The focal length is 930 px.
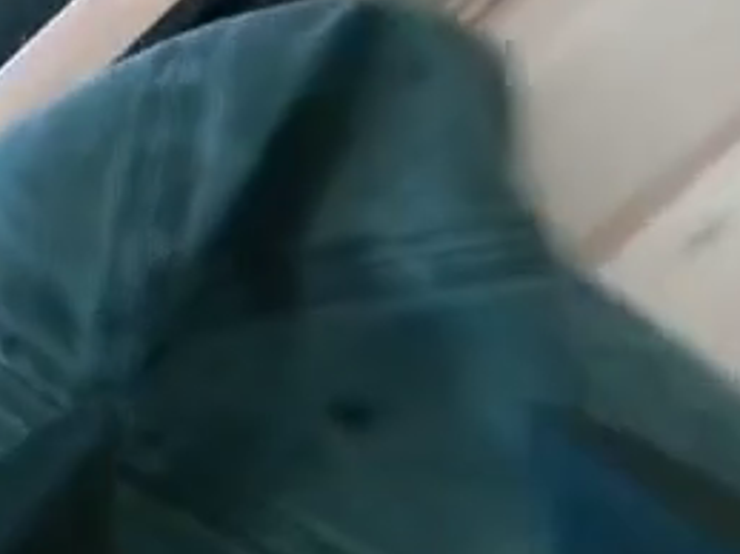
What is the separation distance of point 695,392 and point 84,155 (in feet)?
0.493

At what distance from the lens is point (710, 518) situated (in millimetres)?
80

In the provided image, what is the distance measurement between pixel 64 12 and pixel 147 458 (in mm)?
116

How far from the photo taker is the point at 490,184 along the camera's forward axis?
197 mm

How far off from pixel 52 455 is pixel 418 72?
5.31 inches

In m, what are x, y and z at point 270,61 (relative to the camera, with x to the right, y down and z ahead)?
(-0.020, -0.043, 0.183)

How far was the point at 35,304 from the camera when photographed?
168mm

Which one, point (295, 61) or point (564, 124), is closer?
point (295, 61)

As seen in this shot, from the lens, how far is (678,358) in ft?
0.756

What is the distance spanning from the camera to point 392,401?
0.632ft

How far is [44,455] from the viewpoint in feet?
0.272

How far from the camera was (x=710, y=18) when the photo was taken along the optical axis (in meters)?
0.242

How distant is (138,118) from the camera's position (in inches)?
6.85

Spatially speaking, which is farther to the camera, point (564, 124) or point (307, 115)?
point (564, 124)

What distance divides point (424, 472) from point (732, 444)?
7.9cm

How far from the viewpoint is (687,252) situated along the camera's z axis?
242 millimetres

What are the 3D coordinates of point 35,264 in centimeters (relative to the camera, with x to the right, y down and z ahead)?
(-6.3, -0.2, 16.8)

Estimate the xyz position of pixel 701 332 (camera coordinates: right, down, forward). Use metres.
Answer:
(0.082, 0.014, 0.242)

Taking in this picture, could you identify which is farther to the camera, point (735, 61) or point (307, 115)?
point (735, 61)

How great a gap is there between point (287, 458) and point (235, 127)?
0.068 metres

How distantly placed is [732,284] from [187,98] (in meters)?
0.146
